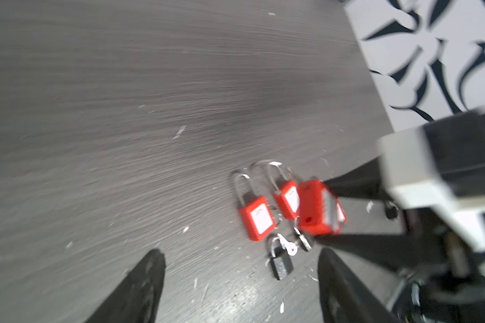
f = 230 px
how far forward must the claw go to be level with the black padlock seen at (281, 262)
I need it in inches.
approx. 6.2 in
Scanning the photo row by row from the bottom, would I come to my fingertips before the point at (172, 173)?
yes
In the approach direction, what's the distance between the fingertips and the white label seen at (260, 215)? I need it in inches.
approx. 7.1 in
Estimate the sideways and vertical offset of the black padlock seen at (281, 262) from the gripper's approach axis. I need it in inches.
2.6 in right / 8.6 in down
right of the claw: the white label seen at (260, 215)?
yes
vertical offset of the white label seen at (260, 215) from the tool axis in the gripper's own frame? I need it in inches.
6.2 in down
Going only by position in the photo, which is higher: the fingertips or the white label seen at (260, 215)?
the white label seen at (260, 215)
